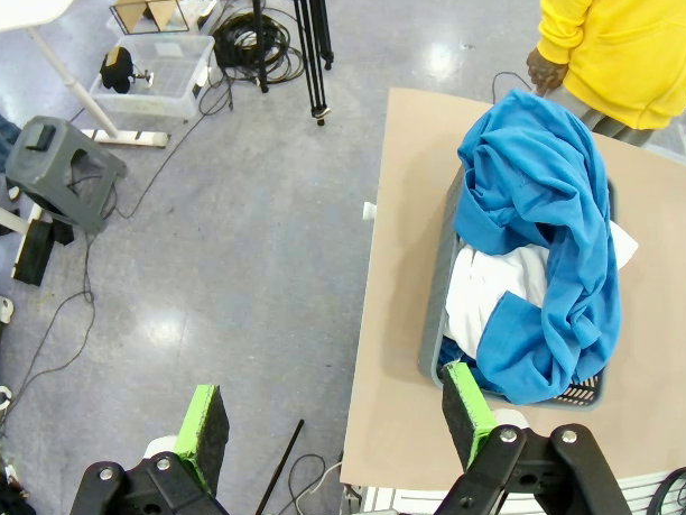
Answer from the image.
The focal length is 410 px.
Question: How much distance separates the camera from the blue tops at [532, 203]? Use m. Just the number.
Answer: 0.36

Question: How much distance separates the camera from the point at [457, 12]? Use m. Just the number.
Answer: 1.76

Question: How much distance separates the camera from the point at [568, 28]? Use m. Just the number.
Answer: 0.65

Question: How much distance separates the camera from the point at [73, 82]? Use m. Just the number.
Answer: 1.12

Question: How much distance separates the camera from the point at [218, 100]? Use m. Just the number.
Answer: 1.61

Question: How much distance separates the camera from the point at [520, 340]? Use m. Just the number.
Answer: 0.37

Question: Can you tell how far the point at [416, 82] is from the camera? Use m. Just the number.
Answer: 1.64

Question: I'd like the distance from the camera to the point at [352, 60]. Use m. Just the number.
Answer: 1.66

